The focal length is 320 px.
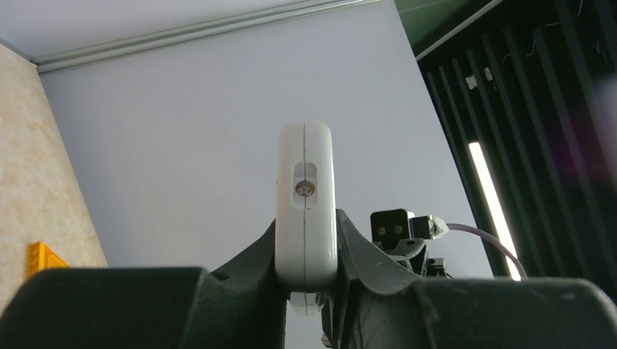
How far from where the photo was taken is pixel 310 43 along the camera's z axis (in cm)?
86.7

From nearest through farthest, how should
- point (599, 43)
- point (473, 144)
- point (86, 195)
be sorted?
point (86, 195) → point (599, 43) → point (473, 144)

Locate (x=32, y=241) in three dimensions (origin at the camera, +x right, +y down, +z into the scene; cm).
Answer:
(-41.9, 10.0, 46.3)

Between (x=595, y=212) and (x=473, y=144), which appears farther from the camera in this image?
(x=473, y=144)

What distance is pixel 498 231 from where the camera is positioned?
2.402 m

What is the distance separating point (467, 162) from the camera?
2537 mm

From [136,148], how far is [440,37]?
2.083 m

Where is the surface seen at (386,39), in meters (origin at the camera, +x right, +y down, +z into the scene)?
(0.215, -0.397, 0.920)

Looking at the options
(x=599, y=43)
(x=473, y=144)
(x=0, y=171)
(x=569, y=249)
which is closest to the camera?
(x=0, y=171)

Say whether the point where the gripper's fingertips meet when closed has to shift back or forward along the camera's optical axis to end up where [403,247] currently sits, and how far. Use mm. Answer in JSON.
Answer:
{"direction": "forward", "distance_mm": 118}

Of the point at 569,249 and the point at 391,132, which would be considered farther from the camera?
the point at 569,249

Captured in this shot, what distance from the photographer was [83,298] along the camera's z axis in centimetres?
3.2

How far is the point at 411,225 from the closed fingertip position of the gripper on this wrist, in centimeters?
19.8

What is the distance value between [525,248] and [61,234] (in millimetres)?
2664

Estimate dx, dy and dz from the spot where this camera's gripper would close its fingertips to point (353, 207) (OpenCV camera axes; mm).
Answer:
(108, 71, 711)

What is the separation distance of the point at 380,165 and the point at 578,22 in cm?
149.2

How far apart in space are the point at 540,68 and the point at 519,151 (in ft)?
1.708

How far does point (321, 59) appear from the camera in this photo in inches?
34.27

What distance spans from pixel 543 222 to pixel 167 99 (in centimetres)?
228.1

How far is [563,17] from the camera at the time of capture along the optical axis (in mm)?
1561

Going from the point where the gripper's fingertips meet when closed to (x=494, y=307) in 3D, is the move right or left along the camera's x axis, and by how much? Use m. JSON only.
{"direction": "right", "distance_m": 0.019}

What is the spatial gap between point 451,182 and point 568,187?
139.6cm

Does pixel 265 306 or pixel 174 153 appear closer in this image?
pixel 265 306

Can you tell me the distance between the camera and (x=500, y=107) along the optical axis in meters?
2.104

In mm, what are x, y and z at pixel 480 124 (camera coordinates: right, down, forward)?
(1192, -356, 2233)

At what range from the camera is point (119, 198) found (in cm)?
73.3

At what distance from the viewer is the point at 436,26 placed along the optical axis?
7.026 feet
